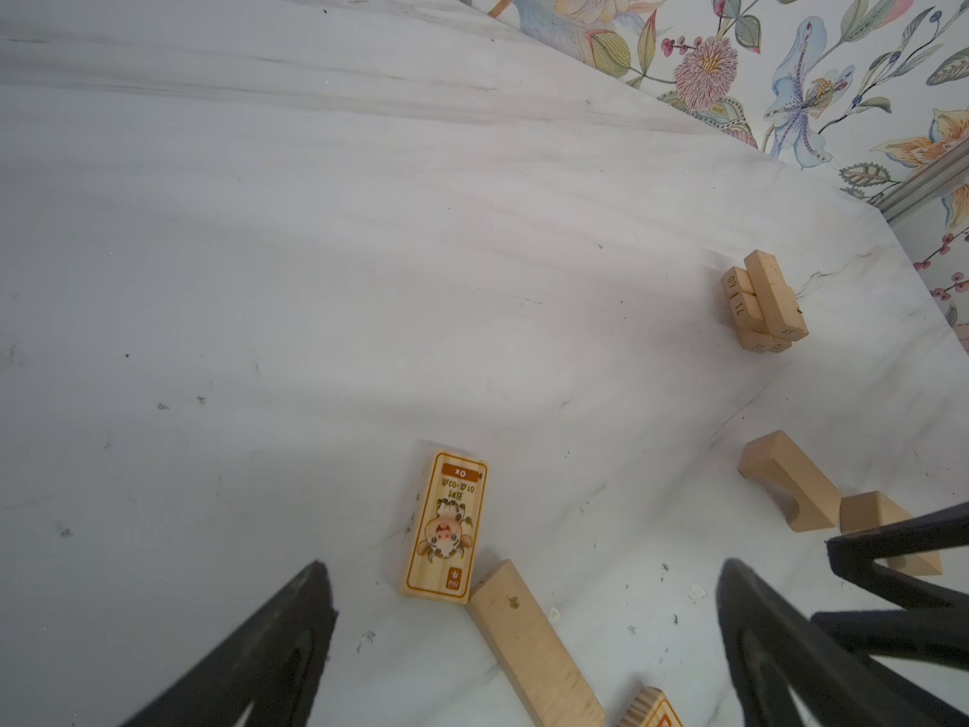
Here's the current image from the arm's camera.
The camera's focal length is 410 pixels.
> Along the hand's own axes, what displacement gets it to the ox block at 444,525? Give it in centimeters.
3.6 to the left, 6.3 down, 7.4 forward
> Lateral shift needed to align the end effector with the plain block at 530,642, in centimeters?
0.3 to the right
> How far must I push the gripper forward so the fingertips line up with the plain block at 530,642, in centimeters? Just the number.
4.6
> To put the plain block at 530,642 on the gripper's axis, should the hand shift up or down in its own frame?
down
